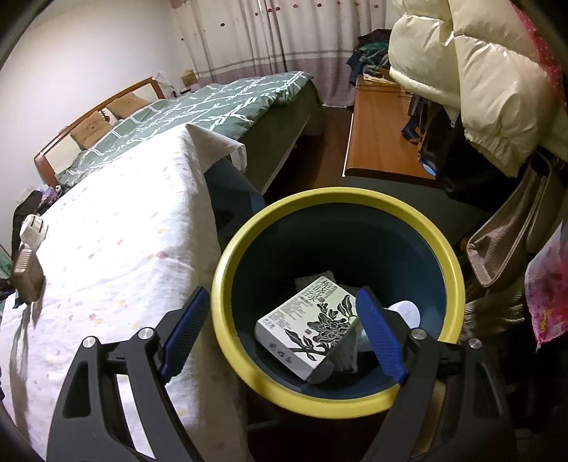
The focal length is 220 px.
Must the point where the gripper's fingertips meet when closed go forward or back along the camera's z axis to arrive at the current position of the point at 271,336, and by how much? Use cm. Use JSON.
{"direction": "forward", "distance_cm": 6.3}

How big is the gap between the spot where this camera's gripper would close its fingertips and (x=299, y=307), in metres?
0.11

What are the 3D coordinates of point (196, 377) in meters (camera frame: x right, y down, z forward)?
(-0.053, 0.091, 0.107)

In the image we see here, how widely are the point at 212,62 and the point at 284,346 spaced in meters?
3.50

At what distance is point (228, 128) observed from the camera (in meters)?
0.80

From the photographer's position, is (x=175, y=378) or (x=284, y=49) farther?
(x=284, y=49)

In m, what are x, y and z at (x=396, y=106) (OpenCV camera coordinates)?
(0.544, -0.597, 0.800)

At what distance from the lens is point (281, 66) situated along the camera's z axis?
2.21 metres

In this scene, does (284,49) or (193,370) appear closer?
(193,370)

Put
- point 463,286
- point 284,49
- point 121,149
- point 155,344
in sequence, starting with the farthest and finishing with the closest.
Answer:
point 284,49 > point 121,149 > point 463,286 > point 155,344

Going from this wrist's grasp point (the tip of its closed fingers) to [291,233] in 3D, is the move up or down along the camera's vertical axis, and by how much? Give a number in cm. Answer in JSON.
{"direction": "up", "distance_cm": 3.6}

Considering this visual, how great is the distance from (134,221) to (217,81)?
3312mm

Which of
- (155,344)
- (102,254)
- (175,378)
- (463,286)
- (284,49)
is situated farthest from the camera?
(284,49)

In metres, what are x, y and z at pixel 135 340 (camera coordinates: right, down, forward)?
(-0.057, 0.042, 0.063)

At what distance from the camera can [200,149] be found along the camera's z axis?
37.0 cm

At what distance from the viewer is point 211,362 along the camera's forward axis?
13.6 cm

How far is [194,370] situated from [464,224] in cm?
65.7

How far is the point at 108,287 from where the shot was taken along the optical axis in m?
0.14

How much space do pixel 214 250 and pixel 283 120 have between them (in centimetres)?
117.6

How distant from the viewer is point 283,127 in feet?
3.97

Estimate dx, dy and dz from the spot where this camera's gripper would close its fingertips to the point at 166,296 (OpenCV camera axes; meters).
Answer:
(-0.083, 0.009, 0.006)

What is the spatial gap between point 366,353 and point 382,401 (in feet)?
0.49

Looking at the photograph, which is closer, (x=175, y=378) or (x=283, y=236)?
(x=175, y=378)

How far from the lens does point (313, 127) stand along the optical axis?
2.12m

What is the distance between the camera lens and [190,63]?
2.38 metres

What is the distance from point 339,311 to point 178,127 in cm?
39.4

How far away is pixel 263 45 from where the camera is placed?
2.04m
